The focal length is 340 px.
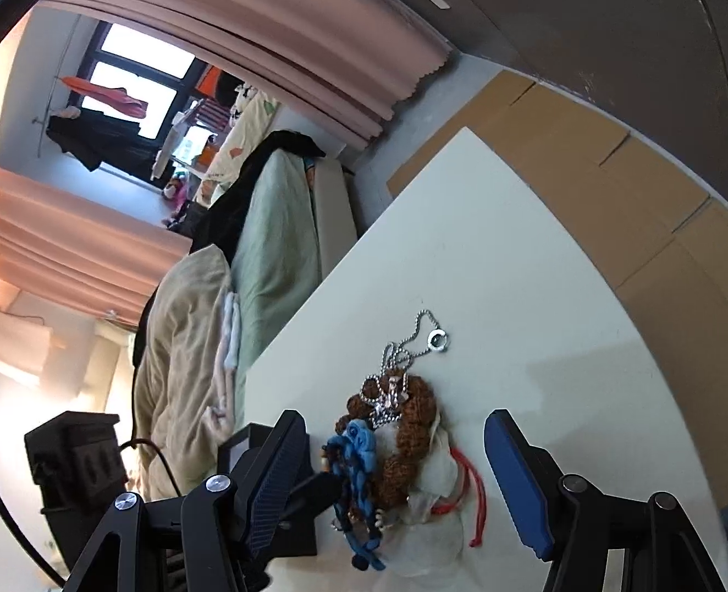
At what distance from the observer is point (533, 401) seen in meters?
0.138

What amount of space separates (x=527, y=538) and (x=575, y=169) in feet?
2.633

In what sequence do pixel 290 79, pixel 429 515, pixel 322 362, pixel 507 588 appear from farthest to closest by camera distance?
pixel 290 79 → pixel 322 362 → pixel 429 515 → pixel 507 588

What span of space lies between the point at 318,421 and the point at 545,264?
0.743 feet

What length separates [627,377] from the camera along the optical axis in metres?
0.103

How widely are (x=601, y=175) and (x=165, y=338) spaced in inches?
42.88

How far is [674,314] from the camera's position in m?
0.371

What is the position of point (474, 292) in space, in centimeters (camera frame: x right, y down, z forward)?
(6.5, -0.3, 19.5)

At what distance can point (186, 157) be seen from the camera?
183.0cm

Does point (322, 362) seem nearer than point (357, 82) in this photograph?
Yes

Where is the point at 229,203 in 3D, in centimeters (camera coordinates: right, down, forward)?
(-50.7, -35.2, 117.2)

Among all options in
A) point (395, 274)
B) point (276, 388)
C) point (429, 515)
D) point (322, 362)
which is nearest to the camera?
point (429, 515)

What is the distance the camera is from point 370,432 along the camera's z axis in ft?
0.571

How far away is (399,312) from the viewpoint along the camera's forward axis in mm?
248

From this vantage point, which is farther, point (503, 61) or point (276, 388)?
point (503, 61)

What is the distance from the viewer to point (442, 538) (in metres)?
0.141

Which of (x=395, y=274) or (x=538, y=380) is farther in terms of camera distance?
(x=395, y=274)

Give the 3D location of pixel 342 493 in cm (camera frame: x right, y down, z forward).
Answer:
(-1.4, 10.6, 16.2)

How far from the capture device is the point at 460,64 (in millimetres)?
1261

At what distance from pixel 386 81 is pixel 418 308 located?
1.485 m

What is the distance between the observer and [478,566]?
0.392 ft

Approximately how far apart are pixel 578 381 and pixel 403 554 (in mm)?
132

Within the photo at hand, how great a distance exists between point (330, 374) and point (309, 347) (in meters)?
0.061
